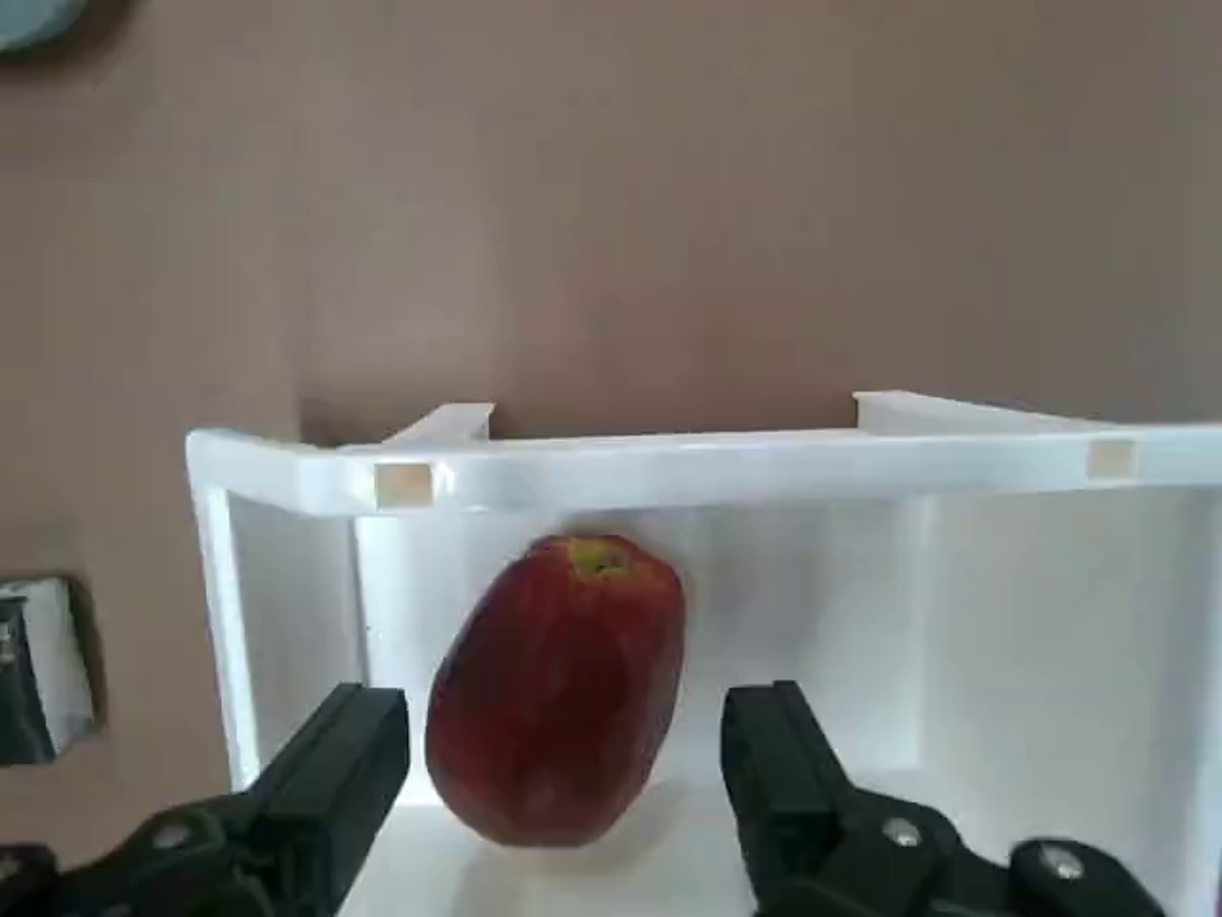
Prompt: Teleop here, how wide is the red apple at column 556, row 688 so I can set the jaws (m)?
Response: Best guess: 0.07 metres.

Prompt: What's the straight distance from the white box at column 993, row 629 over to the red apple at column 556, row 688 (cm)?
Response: Approximately 14 centimetres.

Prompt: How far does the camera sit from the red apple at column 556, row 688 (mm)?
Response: Depth: 185 millimetres.

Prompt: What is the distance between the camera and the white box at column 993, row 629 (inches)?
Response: About 9 inches.

